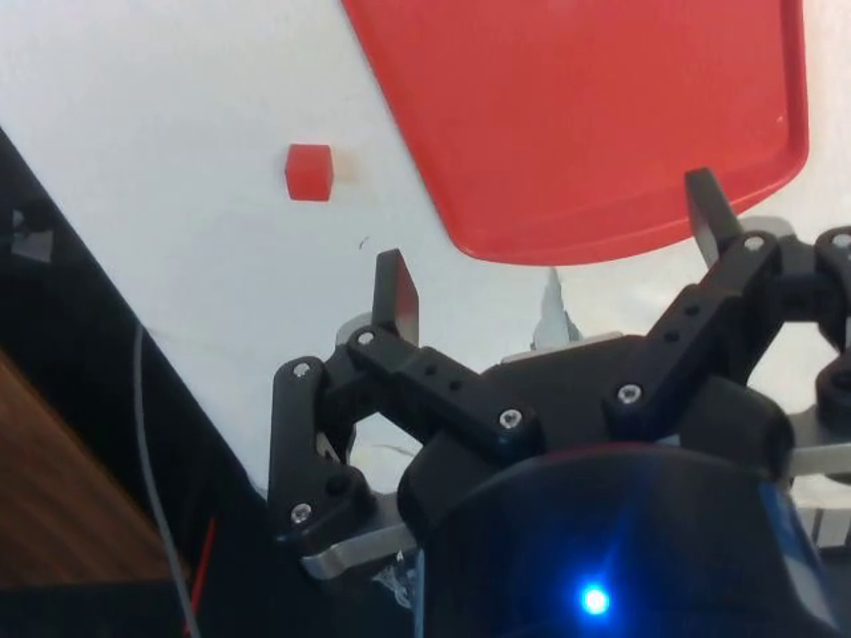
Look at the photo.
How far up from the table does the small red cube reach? about 2.9 centimeters
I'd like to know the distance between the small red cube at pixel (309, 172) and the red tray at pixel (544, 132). about 16.7 centimeters
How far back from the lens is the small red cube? about 56.8 centimeters
